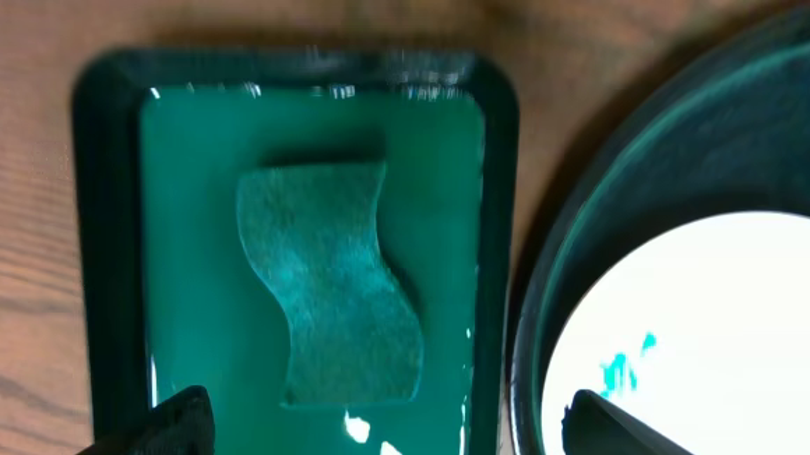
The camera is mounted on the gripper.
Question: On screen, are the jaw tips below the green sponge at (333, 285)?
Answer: Yes.

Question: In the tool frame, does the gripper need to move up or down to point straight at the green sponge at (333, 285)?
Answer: Down.

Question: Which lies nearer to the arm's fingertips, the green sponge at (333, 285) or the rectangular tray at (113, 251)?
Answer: The green sponge.

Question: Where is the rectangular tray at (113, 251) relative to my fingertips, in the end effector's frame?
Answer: 0.134 m left; 0.024 m down; 0.127 m forward.

